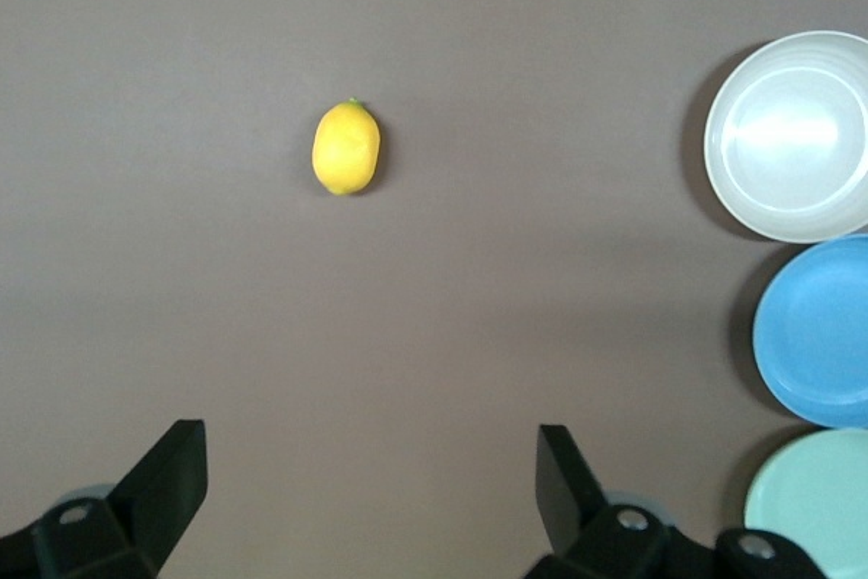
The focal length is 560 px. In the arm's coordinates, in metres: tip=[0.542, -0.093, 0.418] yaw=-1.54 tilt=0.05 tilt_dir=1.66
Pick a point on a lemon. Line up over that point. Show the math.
Lemon: pixel (347, 140)
Where the gripper would land: (417, 262)
Gap right in the image ≈ -0.060 m
Gap up in the image ≈ 0.122 m
Image right, in the arm's axes = (cos(yaw), sin(yaw)) = (cos(-1.54), sin(-1.54)) = (0.031, -1.000)
Image up, in the arm's axes = (-sin(yaw), cos(yaw)) = (1.000, 0.031)
Move = gap right × image right + gap up × image up = -0.060 × (0.031, -1.000) + 0.122 × (1.000, 0.031) = (0.120, 0.064) m
Target = tip + move = (0.542, -0.093) + (0.120, 0.064) = (0.662, -0.029) m
Distance to move = √(0.120² + 0.064²) = 0.136 m
Already lined up (within 0.02 m)? 0.136 ≥ 0.02, so no
